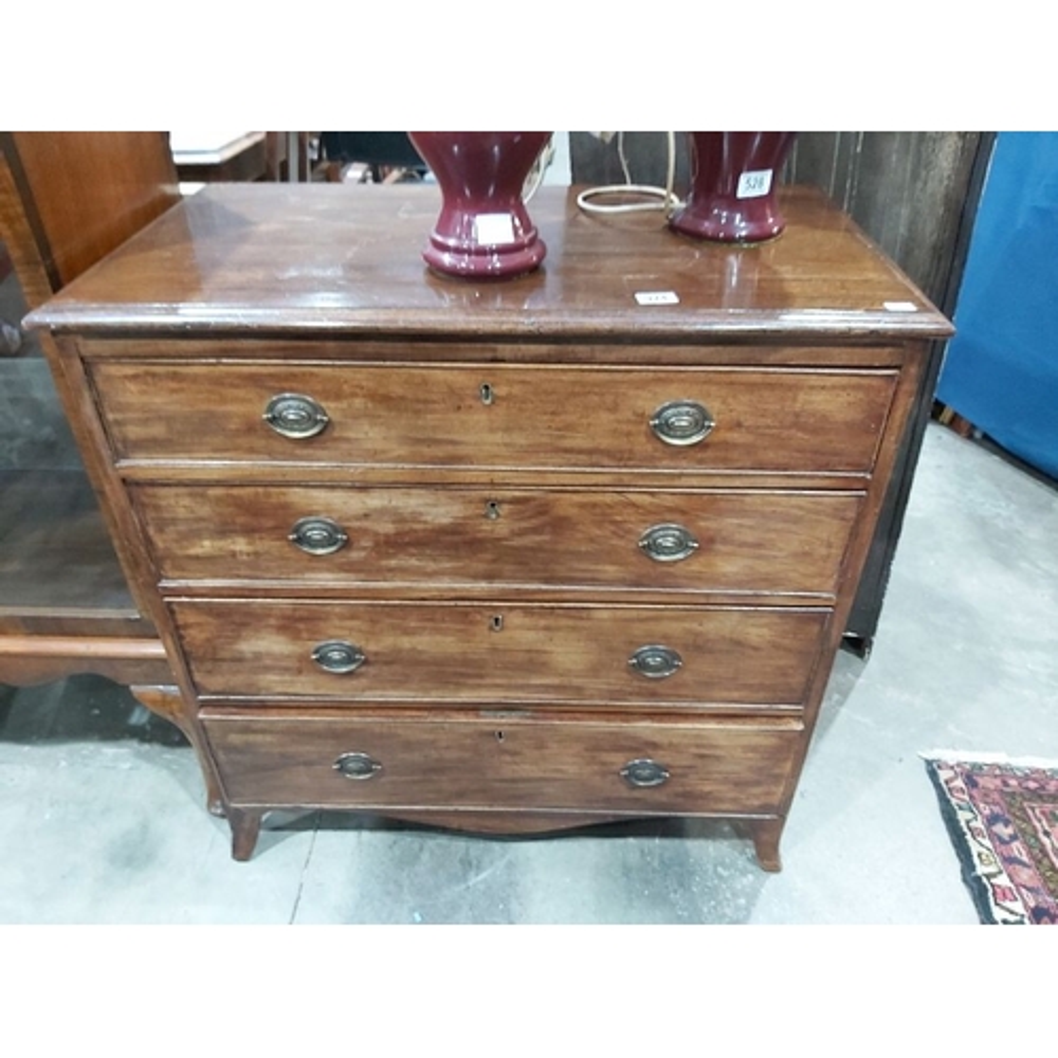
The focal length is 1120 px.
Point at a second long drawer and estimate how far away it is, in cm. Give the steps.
Location: (500, 536)
Endpoints: (144, 523), (843, 542)
Apparent span = √((843 - 144)² + (542 - 523)²) = 699 px
Physical span ≈ 79.0 cm
Depth = focal length · physical span / apparent span = 1120 · 79.0 / 699 = 126.6 cm
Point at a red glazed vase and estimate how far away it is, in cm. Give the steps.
Location: (481, 202)
Endpoints: (475, 132), (489, 278)
Apparent span = √((489 - 475)² + (278 - 132)²) = 147 px
Physical span ≈ 15.4 cm
Depth = focal length · physical span / apparent span = 1120 · 15.4 / 147 = 117.3 cm
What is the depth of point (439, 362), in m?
1.144
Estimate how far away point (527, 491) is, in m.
1.229
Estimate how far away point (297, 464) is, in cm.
121.2
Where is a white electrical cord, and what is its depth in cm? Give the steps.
Location: (633, 189)
Endpoints: (578, 204), (673, 178)
Apparent span = √((673 - 578)² + (204 - 178)²) = 98 px
Physical span ≈ 12.7 cm
Depth = focal length · physical span / apparent span = 1120 · 12.7 / 98 = 145.1 cm
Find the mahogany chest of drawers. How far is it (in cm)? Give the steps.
Location: (489, 498)
Endpoints: (96, 466), (870, 536)
Apparent span = √((870 - 96)² + (536 - 466)²) = 777 px
Physical span ≈ 87.1 cm
Depth = focal length · physical span / apparent span = 1120 · 87.1 / 777 = 125.5 cm
